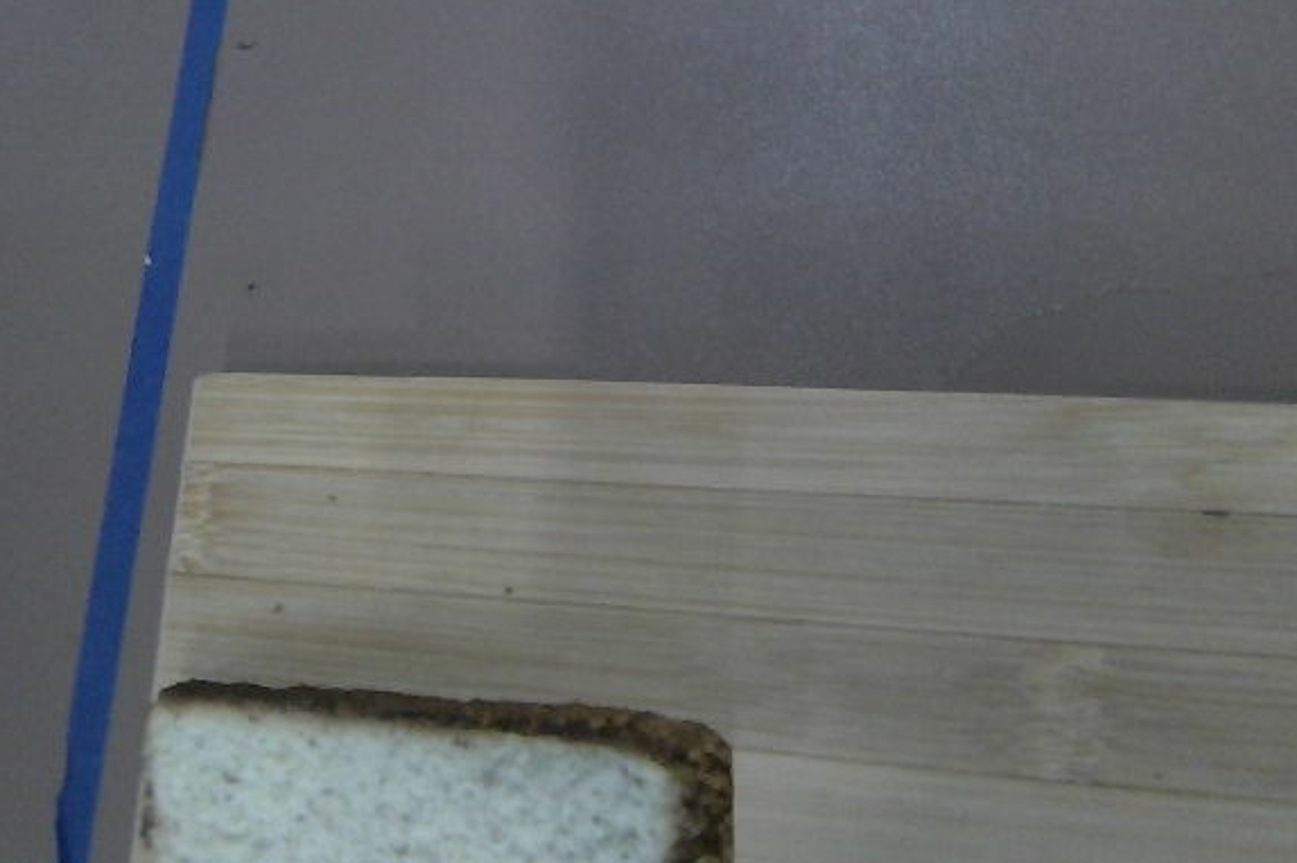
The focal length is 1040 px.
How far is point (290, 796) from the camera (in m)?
0.157
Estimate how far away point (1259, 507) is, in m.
0.175
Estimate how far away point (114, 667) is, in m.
0.231
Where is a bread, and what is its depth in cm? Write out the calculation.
Location: (419, 816)
Edge pixels: (143, 805), (733, 805)
Apparent size = 733 - 143 = 590 px
Real size ~ 9.1 cm
Distance from the camera = focal length * real size / apparent size = 1040 * 9.1 / 590 = 16.0 cm
